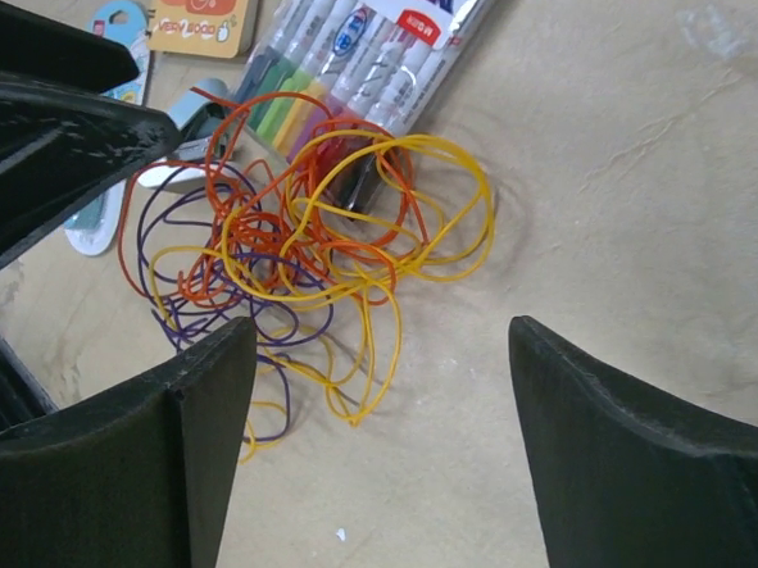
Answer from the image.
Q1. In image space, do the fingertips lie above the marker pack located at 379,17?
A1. no

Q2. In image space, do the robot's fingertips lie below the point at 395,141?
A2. yes

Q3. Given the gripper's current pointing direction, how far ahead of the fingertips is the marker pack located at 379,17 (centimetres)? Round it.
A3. 16 centimeters

